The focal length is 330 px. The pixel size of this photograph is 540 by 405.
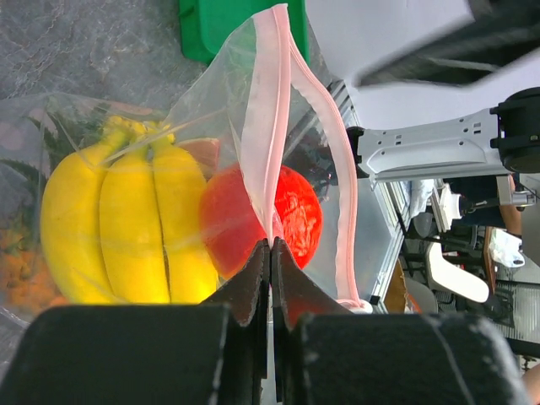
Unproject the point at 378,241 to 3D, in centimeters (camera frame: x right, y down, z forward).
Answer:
(29.9, 10.9, 95.6)

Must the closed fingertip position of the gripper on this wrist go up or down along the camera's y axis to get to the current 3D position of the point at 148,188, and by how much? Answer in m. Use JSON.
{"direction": "up", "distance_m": 0.028}

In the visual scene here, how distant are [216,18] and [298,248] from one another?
45.2cm

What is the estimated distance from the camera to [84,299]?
0.707 feet

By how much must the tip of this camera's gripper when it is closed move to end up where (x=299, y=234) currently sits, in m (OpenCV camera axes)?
(0.016, -0.001, 0.043)

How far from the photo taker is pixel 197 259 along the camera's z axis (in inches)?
8.34

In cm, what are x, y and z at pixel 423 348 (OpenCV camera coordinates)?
(1.4, 1.4, 3.1)

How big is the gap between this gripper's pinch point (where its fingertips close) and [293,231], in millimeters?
41

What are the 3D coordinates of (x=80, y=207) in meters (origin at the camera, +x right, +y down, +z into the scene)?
(-0.124, 0.002, 0.210)

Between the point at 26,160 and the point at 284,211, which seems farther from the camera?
the point at 26,160

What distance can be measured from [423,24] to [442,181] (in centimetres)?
92.0

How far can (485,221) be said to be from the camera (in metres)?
1.43

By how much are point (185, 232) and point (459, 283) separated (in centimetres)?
281.0

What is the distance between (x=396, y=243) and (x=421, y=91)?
0.49 metres

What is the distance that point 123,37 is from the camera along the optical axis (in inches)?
15.48

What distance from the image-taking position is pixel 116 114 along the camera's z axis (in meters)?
0.38

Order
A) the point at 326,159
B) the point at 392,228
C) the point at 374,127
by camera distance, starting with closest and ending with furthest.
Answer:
the point at 326,159, the point at 374,127, the point at 392,228

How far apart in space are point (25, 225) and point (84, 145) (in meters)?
0.10

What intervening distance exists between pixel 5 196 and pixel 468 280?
2.91 m

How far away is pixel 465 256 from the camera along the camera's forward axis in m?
3.06

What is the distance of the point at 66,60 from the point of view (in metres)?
0.34

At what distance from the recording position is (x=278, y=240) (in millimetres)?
144

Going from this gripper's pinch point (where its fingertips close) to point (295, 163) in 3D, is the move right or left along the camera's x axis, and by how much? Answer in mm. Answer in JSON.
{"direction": "right", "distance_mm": 39}

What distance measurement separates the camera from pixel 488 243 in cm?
273.1

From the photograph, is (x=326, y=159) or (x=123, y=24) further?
(x=326, y=159)

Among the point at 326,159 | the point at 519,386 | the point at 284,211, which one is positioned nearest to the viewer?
the point at 519,386

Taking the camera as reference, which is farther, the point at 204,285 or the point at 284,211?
the point at 204,285
